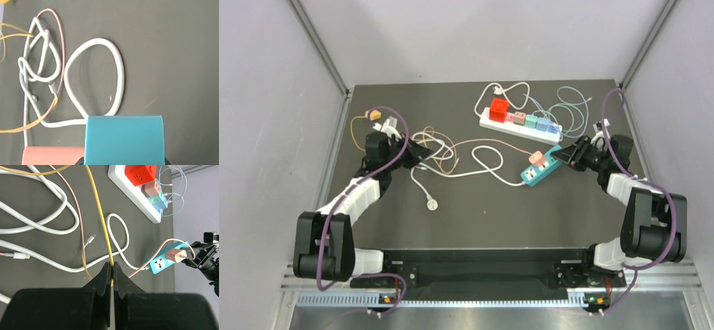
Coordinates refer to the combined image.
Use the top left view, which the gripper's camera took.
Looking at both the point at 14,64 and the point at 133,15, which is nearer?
the point at 133,15

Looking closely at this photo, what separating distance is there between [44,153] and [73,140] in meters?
0.26

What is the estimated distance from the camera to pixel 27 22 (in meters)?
0.66

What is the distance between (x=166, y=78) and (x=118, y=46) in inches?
3.72

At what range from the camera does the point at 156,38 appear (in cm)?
29.7

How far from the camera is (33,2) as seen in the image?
0.64 meters

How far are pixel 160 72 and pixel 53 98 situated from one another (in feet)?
0.85

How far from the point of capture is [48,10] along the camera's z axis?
55.8 centimetres

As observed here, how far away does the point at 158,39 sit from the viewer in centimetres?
29.4

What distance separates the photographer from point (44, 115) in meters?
0.49

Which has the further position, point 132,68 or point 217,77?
point 132,68

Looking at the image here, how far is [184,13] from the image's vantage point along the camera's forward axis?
10.61 inches

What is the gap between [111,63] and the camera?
1.184 ft

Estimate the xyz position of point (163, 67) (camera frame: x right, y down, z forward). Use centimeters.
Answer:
(5.1, -1.4, 28.3)

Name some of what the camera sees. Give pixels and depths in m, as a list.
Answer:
- teal socket strip [123, 143]: 0.111 m

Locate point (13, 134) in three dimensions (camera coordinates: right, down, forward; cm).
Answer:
(-21.6, 11.7, 67.6)

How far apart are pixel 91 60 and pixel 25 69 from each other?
24.3 cm

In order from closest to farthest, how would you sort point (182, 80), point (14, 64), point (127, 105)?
point (182, 80), point (127, 105), point (14, 64)
